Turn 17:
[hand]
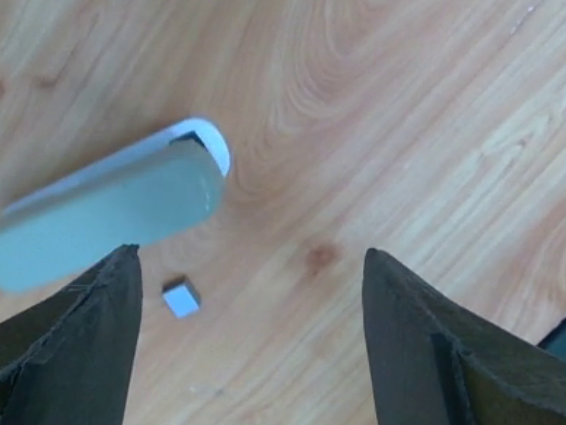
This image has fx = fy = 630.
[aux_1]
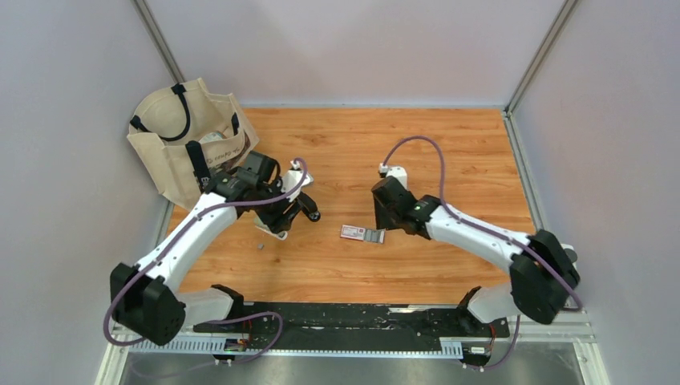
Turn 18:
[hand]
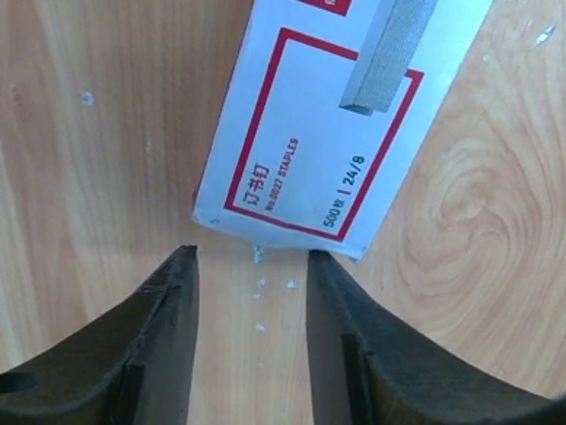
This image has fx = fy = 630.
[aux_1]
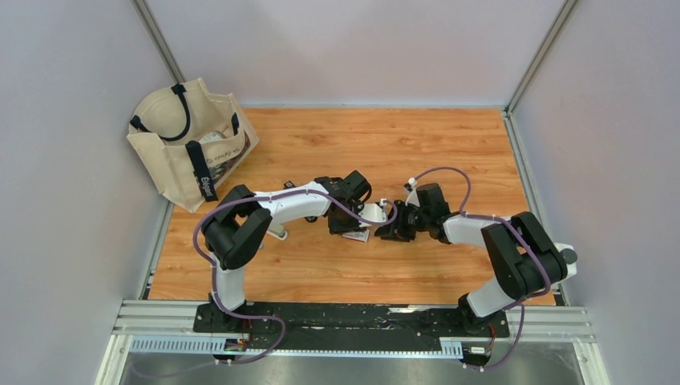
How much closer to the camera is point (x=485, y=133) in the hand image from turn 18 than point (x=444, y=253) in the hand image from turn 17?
16.2 cm

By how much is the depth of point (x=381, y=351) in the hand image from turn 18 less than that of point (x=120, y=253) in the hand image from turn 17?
4.6 cm

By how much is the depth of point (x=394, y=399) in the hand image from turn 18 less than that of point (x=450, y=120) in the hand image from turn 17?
20.1 cm

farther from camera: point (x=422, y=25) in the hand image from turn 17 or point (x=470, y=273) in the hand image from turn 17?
point (x=470, y=273) in the hand image from turn 17

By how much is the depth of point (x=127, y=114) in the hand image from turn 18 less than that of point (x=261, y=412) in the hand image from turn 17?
18.8 cm

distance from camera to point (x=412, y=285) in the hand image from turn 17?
11.7 cm

